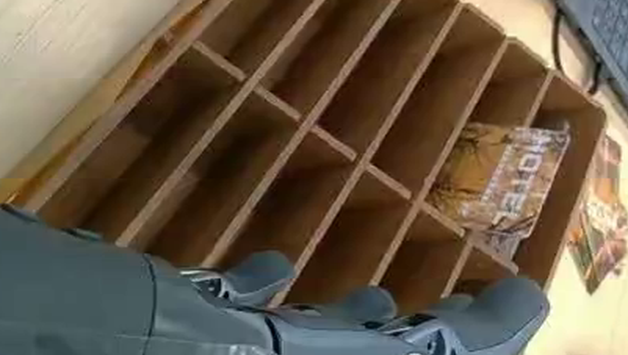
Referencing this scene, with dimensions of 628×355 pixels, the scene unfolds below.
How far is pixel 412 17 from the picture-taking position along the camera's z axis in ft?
1.061

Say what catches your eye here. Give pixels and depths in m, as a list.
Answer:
- brown printed card (503,180): 0.272 m

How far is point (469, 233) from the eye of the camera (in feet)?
0.866

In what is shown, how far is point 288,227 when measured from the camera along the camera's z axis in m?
0.272

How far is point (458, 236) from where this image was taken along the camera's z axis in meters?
0.265

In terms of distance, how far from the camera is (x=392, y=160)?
0.971ft
